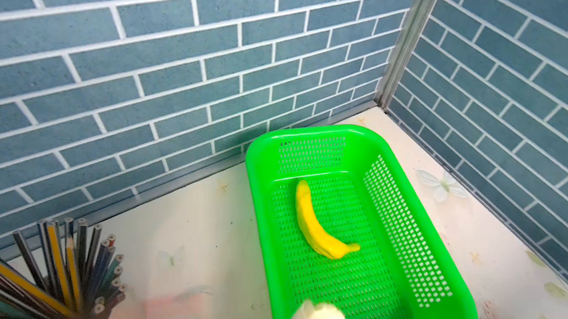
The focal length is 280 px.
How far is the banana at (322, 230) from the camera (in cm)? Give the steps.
Real size ≈ 12.3 cm
Opposite edges: (295, 198), (343, 256)
Apparent size = √((343 - 295)² + (256 - 198)²) = 75 px
Depth = focal length × real size / apparent size = 280 × 12.3 / 75 = 45.9 cm
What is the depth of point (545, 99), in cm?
50.9
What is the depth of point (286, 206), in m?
0.532
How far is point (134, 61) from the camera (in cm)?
36.7
